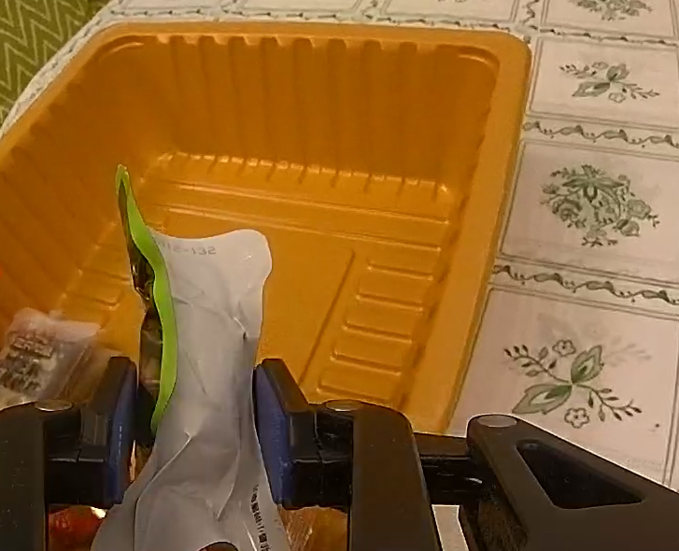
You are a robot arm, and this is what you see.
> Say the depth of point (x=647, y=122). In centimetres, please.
31.3cm.
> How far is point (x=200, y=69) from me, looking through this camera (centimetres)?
31.7cm.
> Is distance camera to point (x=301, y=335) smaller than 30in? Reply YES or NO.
YES.
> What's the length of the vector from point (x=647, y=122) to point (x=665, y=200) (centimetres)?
5.0cm.
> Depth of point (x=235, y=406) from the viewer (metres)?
0.128m.
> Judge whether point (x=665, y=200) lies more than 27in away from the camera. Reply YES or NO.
NO.
